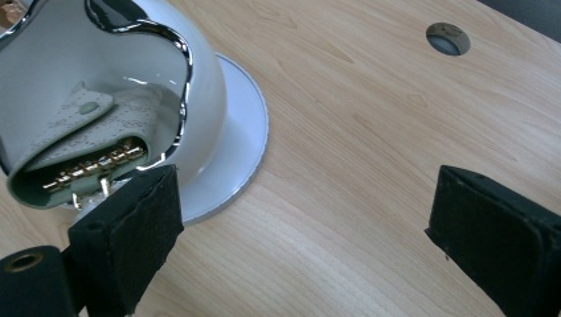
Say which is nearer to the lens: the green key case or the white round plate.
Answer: The green key case.
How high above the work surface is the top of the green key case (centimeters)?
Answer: 9.6 cm.
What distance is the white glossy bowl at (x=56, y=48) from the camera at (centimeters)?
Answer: 19.0 cm.
